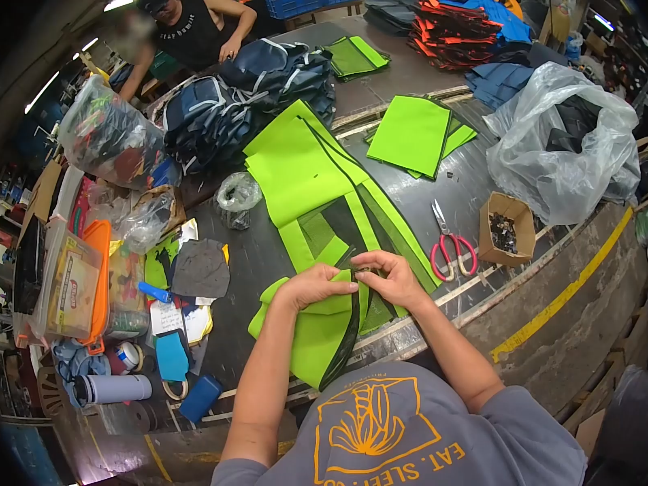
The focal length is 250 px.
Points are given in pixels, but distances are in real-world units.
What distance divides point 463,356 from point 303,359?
12.35 inches

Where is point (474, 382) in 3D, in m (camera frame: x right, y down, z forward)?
(0.260, 0.241, 0.321)

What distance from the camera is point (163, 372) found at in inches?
19.60

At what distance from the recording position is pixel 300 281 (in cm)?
42.2

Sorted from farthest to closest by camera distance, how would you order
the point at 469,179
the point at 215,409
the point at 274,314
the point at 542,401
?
the point at 542,401, the point at 469,179, the point at 215,409, the point at 274,314

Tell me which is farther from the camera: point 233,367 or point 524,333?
point 524,333

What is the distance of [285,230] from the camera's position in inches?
21.67

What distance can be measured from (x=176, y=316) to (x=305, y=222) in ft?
1.39

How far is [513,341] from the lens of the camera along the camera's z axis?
95.7cm

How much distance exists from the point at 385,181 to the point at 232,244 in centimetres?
41.9

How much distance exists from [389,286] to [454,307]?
0.572 feet

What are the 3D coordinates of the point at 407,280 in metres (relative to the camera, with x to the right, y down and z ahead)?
(0.146, 0.065, 0.415)

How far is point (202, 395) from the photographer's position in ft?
1.50

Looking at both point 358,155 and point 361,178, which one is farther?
point 358,155

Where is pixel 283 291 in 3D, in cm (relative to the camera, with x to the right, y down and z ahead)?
(-7.0, 8.3, 41.8)

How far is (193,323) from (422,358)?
55.7 centimetres

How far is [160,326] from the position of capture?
21.44 inches

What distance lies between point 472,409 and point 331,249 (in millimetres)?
437

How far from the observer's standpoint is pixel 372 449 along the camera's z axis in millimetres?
219

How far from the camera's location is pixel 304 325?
19.83 inches

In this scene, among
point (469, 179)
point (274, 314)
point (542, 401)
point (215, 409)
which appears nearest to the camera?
point (274, 314)

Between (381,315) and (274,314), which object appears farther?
(381,315)

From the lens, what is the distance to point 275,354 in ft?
1.26
